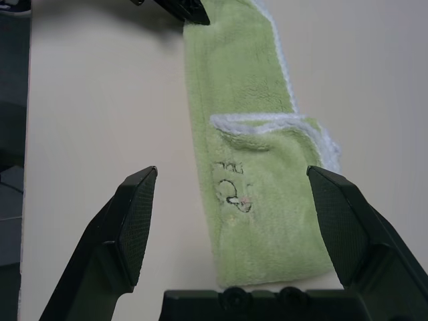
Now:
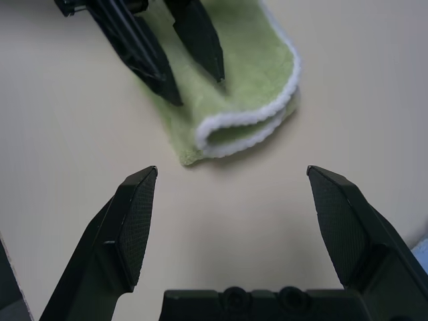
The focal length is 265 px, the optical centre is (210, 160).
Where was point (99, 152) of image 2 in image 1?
hidden
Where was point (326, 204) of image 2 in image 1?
on the gripper
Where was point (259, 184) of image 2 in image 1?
hidden
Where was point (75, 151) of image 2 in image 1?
hidden
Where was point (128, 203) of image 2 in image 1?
on the gripper
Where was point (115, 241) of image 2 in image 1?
on the gripper
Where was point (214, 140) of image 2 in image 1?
moved
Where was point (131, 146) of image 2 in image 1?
[165, 227]
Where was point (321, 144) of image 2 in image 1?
hidden
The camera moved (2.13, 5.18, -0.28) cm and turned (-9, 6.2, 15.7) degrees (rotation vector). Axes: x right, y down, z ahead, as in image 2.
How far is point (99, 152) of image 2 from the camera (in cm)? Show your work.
Match in image 1: hidden, so can't triangulate
Depth by eye ≈ 25.6 cm
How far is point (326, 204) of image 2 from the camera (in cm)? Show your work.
Match in image 1: it moves with the camera, so can't triangulate
Depth by eye ≈ 10.6 cm
